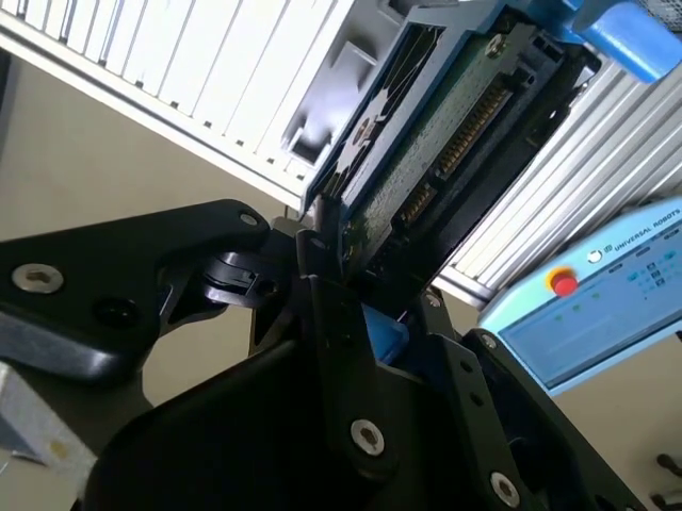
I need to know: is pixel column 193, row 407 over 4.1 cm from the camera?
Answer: yep
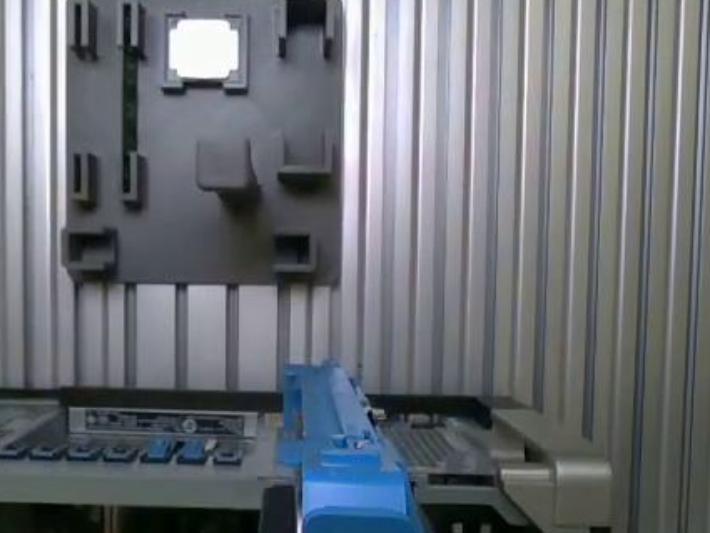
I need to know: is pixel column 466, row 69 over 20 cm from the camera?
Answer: yep
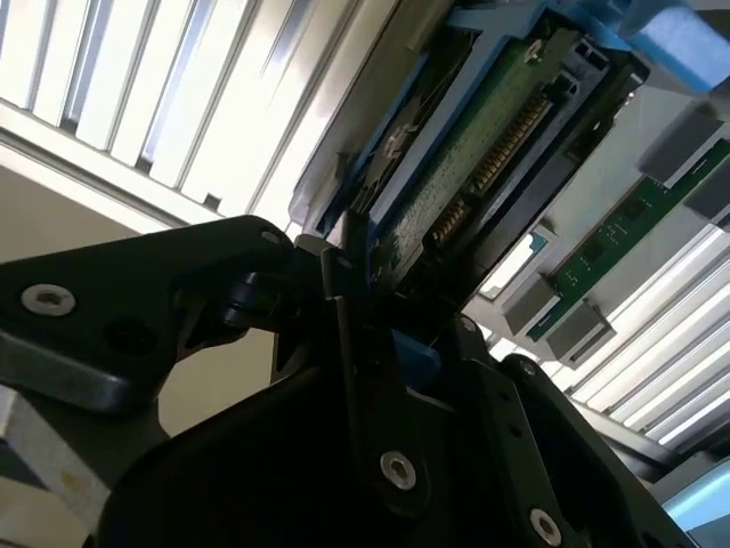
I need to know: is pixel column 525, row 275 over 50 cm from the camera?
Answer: nope
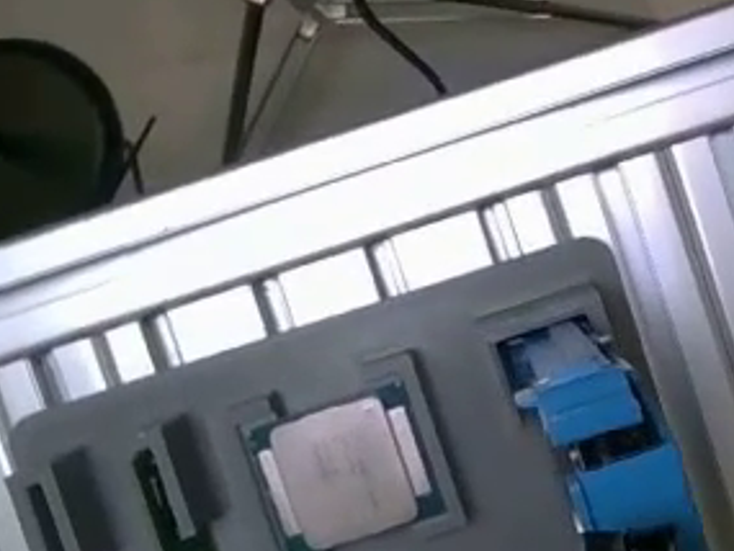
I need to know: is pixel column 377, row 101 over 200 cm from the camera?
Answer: nope
